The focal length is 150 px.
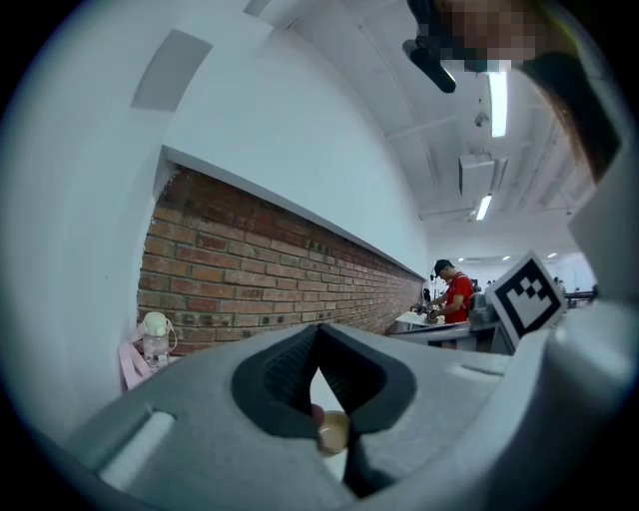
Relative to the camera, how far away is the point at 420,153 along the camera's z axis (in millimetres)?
1885

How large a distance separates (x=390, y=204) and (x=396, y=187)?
51.5cm

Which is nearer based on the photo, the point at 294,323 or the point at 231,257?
the point at 231,257

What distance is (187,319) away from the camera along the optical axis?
40.7 centimetres

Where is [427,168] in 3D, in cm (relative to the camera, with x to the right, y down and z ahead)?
(194.6, -152.0, 213.0)

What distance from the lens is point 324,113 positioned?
0.754 m

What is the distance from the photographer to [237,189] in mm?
556

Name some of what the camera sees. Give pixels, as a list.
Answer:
- bowl [333,431]

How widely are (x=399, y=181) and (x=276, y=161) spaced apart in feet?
6.857

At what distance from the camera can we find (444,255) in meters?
3.707

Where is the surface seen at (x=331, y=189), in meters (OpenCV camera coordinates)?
(0.071, -0.340, 0.760)

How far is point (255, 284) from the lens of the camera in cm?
60.9

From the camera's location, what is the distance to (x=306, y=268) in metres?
0.818

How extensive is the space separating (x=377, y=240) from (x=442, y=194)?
289.8cm

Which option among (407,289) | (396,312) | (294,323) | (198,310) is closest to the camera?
(198,310)

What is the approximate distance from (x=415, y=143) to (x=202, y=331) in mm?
3032

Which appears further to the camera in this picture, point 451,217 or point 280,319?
point 451,217

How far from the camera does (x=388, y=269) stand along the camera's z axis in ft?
5.778
